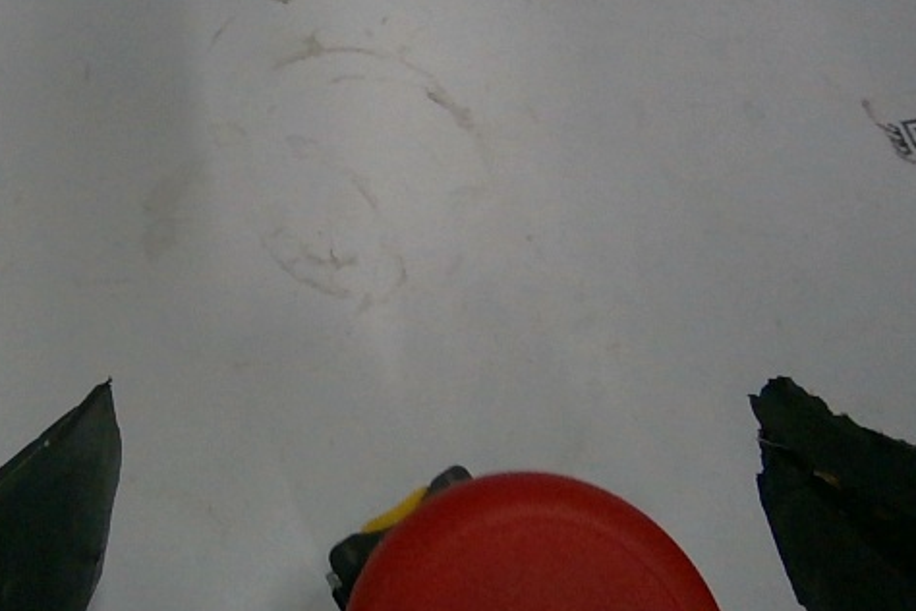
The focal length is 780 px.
The red button near column 538, row 600: nearer than 0.59 in to the end effector's fingertips? Answer in JSON.
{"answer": false}
